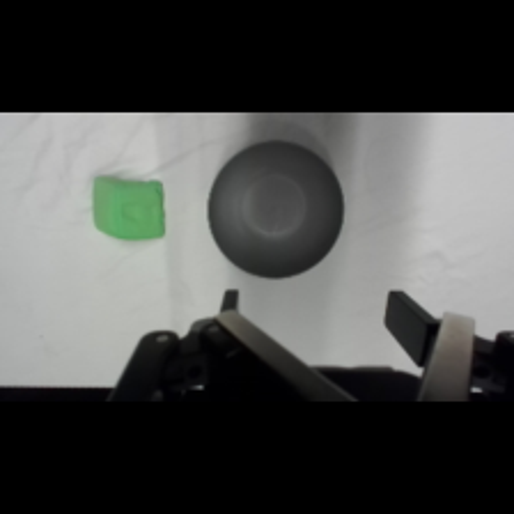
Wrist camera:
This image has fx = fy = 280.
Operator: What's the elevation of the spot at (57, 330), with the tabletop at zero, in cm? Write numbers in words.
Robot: Zero centimetres
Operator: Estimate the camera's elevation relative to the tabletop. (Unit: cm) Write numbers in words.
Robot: Forty-two centimetres
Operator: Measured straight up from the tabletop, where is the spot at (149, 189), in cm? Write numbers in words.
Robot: Two centimetres
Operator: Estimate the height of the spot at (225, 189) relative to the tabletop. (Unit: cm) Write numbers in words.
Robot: Three centimetres
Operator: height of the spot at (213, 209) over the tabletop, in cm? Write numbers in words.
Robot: Four centimetres
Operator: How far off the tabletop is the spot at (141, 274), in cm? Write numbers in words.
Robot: Zero centimetres
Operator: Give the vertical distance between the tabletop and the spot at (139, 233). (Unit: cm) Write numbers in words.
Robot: Three centimetres
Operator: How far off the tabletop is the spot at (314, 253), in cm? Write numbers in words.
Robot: Four centimetres
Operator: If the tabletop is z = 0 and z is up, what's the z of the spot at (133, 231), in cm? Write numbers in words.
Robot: Four centimetres
